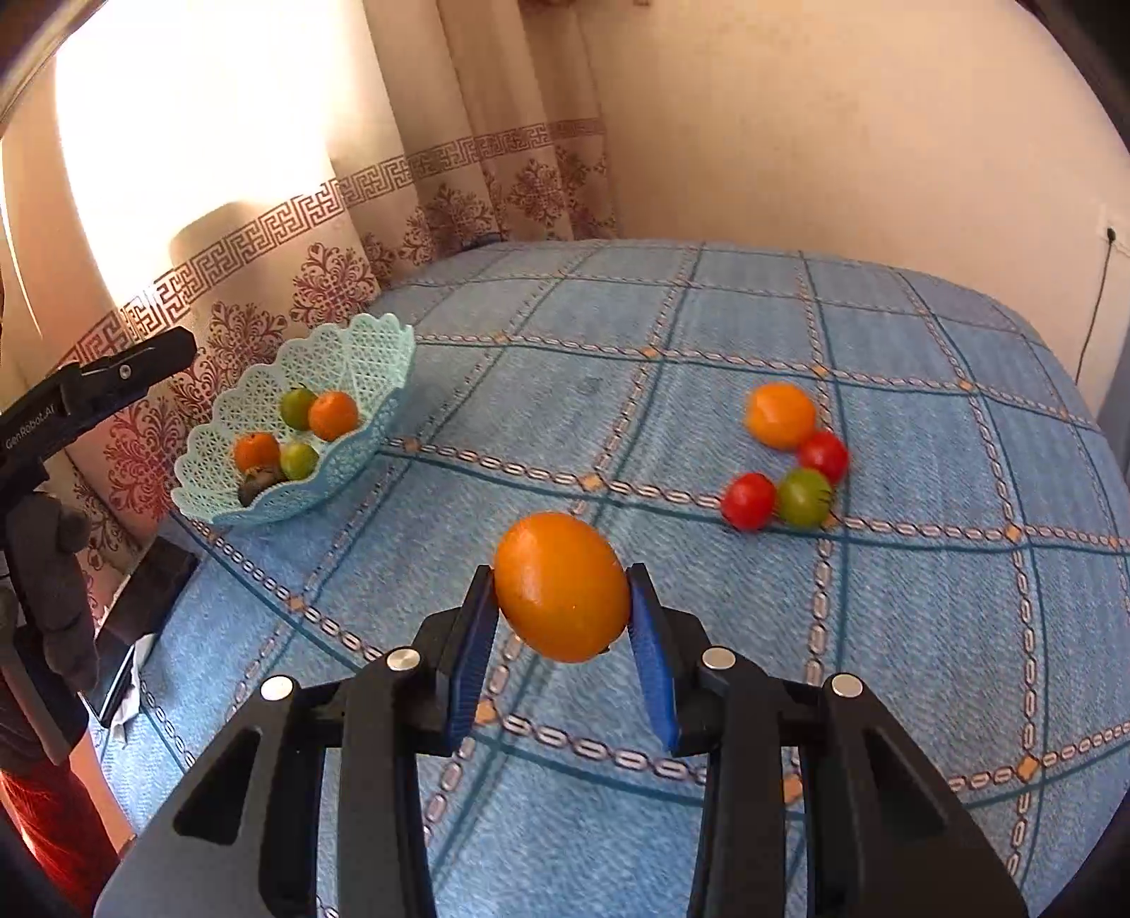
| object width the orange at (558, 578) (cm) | 3.1 |
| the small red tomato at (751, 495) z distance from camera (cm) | 18.5 |
